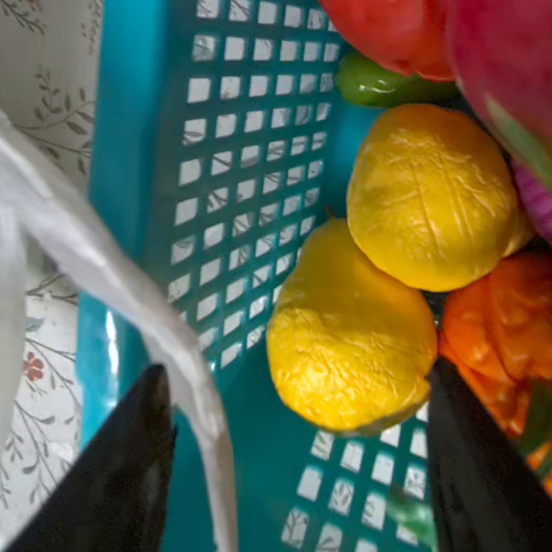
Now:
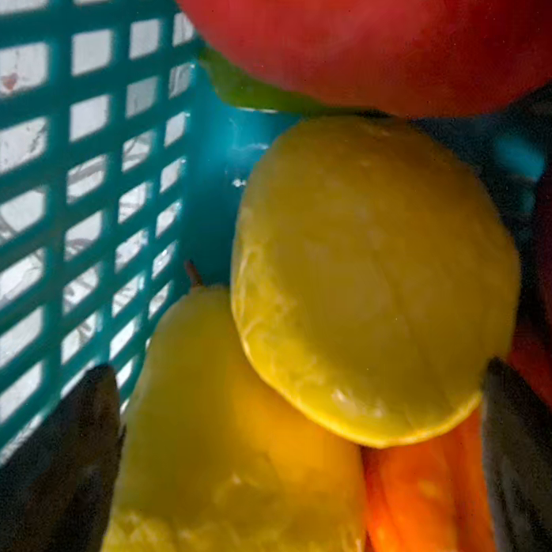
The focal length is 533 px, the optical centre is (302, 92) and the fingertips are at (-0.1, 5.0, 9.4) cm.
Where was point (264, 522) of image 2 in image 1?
[372, 314]
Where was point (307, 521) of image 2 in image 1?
[396, 320]
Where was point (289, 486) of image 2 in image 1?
[385, 302]
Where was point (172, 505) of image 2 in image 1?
[319, 304]
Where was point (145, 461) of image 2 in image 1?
[302, 286]
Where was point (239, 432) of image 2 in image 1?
[357, 276]
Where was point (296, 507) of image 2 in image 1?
[390, 312]
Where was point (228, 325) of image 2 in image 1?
[347, 234]
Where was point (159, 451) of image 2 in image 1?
[310, 281]
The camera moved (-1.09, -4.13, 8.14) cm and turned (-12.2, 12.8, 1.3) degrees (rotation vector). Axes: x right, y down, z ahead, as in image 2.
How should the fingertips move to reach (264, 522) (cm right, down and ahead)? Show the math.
Match in image 1: (372, 314)
Lens distortion: small
Without the rotation = (372, 314) rotated by (12.2, -12.8, -1.3) degrees = (255, 189)
Disparity in y = 189 - 522 = -333 px
Pixels from centre = 189 - 92 = 97 px
Depth = (focal length · move down - pixels from centre · move ahead) / disparity = (533 · (-4.13) - 97 · 8.14) / (-333) = (-2201.29 - 789.58) / (-333) = -2990.87 / (-333) = 9.0 cm
Right of the camera ≈ -0.6 cm
Down from the camera ≈ 6.8 cm
From the fingertips = (right, down, depth) - fingertips = (-0.6, 6.8, 9.0) - (-0.1, 5.0, 9.4) = (-0.5, 1.8, -0.4) cm
Between the fingers? maybe
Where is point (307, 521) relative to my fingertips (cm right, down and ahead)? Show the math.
Match in image 1: (396, 320)
Lens distortion: small
Without the rotation = (396, 320) rotated by (12.2, -12.8, -1.3) degrees = (277, 192)
Disparity in y = 192 - 521 = -329 px
Pixels from centre = 192 - 92 = 100 px
Depth = (focal length · move down - pixels from centre · move ahead) / disparity = (533 · (-4.13) - 100 · 8.14) / (-329) = (-2201.29 - 814) / (-329) = -3015.29 / (-329) = 9.2 cm
Right of the camera ≈ 0.1 cm
Down from the camera ≈ 6.9 cm
From the fingertips = (right, down, depth) - fingertips = (0.1, 6.9, 9.2) - (-0.1, 5.0, 9.4) = (0.2, 1.9, -0.2) cm
Between the fingers? maybe
